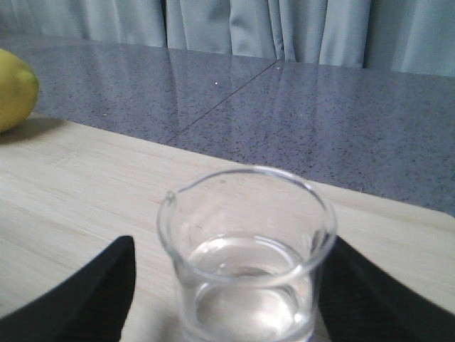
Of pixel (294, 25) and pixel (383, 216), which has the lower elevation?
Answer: Pixel (383, 216).
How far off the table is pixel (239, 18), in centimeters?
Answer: 3cm.
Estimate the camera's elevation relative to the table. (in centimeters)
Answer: 12cm.
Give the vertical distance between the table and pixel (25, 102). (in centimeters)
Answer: 2cm.
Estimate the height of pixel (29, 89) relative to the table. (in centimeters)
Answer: 3cm.
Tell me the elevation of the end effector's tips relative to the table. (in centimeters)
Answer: 3cm.
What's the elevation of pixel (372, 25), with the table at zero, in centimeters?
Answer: 3cm.
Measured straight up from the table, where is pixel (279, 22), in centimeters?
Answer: 3cm.
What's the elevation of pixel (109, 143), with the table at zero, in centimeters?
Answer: 0cm.
